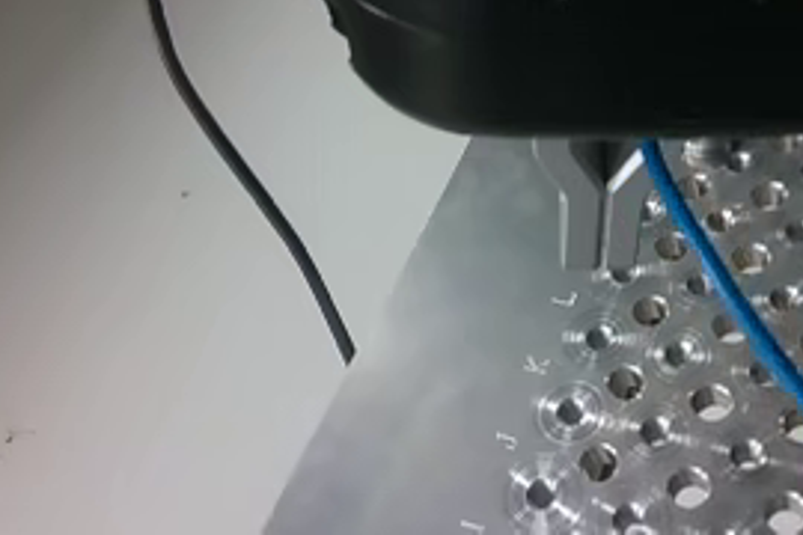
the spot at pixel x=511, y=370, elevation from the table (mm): 0
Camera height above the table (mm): 187
